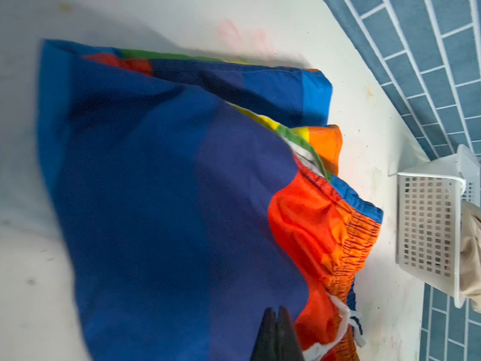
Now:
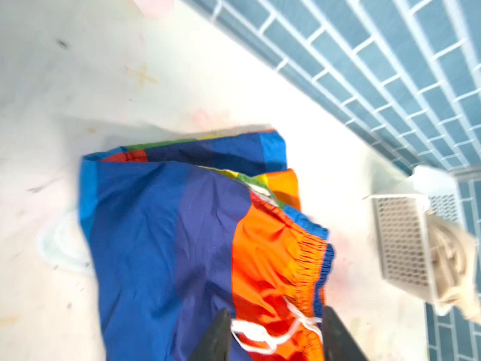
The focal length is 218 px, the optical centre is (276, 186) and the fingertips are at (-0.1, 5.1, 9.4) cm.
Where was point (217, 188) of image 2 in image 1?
[254, 143]
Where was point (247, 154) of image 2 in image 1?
[284, 96]
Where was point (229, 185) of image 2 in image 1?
[270, 141]
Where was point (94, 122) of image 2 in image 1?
[69, 0]
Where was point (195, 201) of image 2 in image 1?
[221, 155]
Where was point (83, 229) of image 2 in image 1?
[47, 165]
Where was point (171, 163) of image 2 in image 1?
[193, 89]
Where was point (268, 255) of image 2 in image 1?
[307, 238]
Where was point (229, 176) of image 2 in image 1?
[267, 126]
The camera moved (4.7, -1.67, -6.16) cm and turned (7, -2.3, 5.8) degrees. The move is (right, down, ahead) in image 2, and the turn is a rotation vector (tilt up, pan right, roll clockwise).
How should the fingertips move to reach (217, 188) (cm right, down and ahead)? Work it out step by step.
Same point in image 1: (254, 143)
Lens distortion: small
Corrected for the turn = (254, 143) rotated by (-7, 2.3, -5.8) degrees = (260, 172)
Disparity in x = 260 - 217 = 43 px
Pixels from centre = 260 - 276 = -16 px
Depth = (focal length * move right - pixels from centre * move ahead) / disparity = (218 * 4.7 - (-16) * (-6.16)) / 43 = (1024.6 - 98.56) / 43 = 926.04 / 43 = 21.5 cm
Right of the camera = (x - centre x) * depth / focal length = (217 - 276) * 21.5 / 218 = -5.8 cm
Down from the camera = (y - centre y) * depth / focal length = (188 - 186) * 21.5 / 218 = 0.2 cm
Offset = (right, down, depth) - fingertips = (-5.8, 0.2, 21.5) - (-0.1, 5.1, 9.4) = (-5.7, -4.9, 12.1) cm
Between the fingers? no
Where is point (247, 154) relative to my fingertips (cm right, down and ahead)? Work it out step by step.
Same point in image 1: (284, 96)
Lens distortion: small
Corrected for the turn = (284, 96) rotated by (-7, 2.3, -5.8) degrees = (285, 125)
Disparity in x = 285 - 247 = 38 px
Pixels from centre = 285 - 276 = 9 px
Depth = (focal length * move right - pixels from centre * move ahead) / disparity = (218 * 4.7 - 9 * (-6.16)) / 38 = (1024.6 - (-55.44)) / 38 = 1080.04 / 38 = 28.4 cm
Right of the camera ~ -3.7 cm
Down from the camera ~ -3.9 cm
Offset = (right, down, depth) - fingertips = (-3.7, -3.9, 28.4) - (-0.1, 5.1, 9.4) = (-3.6, -9.0, 19.0) cm
Between the fingers? no
